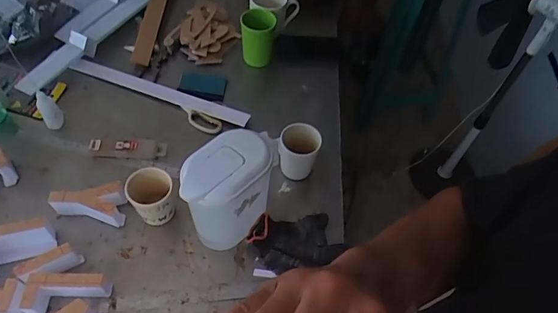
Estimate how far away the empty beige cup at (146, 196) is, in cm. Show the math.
Edge pixels: (151, 166), (151, 225)
Physical span ~ 10.1 cm
Span in the image = 225 - 166 = 59 px
Focal length ~ 420 px
Distance from the camera = focal length * physical span / span in the image = 420 * 10.1 / 59 = 71.9 cm
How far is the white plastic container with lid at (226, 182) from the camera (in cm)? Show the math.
Edge pixels: (227, 130), (227, 249)
Physical span ~ 19.2 cm
Span in the image = 249 - 130 = 119 px
Distance from the camera = focal length * physical span / span in the image = 420 * 19.2 / 119 = 67.8 cm
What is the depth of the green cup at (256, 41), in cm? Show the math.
Edge pixels: (258, 8), (258, 68)
Physical span ~ 13.2 cm
Span in the image = 68 - 8 = 60 px
Distance from the camera = focal length * physical span / span in the image = 420 * 13.2 / 60 = 92.4 cm
